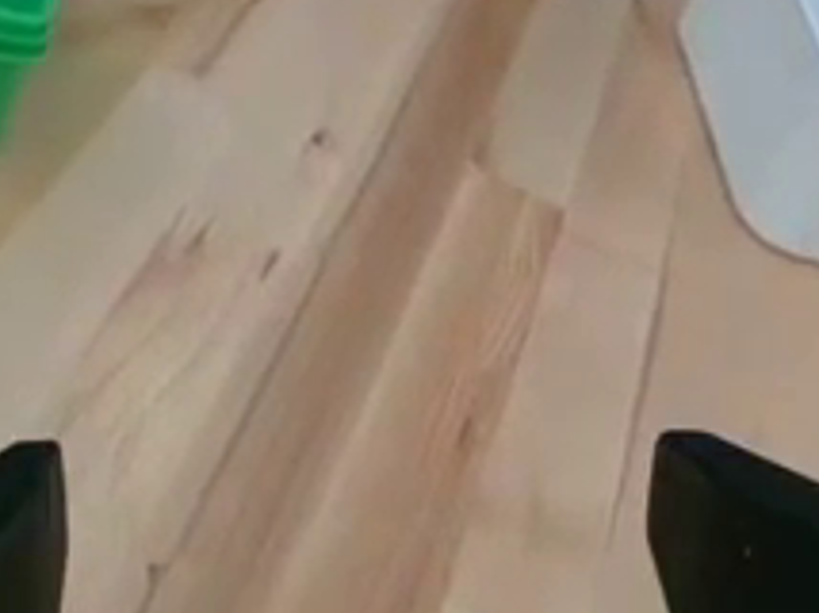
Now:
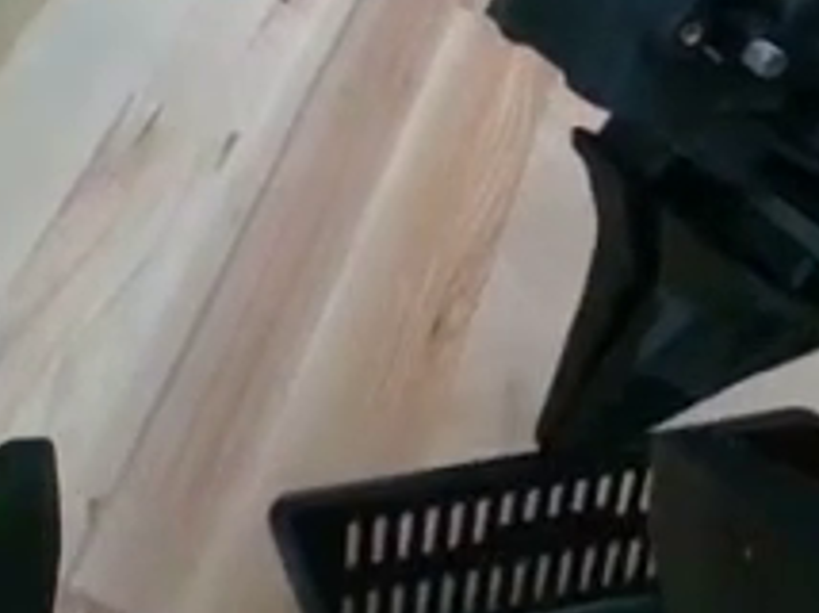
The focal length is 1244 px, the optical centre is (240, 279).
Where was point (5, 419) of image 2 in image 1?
[69, 485]
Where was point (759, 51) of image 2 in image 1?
moved
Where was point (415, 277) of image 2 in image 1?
[442, 391]
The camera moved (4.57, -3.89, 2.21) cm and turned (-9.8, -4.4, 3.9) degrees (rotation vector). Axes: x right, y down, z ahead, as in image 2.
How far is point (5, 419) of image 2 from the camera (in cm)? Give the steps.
In image 1: (69, 485)
Lens distortion: small
With the camera's turn undone = (69, 485) rotated by (9.8, 4.4, -3.9) degrees = (174, 277)
Parallax in x = 174 - 5 = 169 px
Pixels from centre = 174 - 240 = -66 px
Depth = (focal length * move right - pixels from centre * move ahead) / parallax = (1244 * 4.57 - (-66) * 2.21) / 169 = (5685.08 - (-145.86)) / 169 = 5830.94 / 169 = 34.5 cm
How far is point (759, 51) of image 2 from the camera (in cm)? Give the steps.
In image 1: it moved, so can't triangulate
Estimated depth: about 21.8 cm
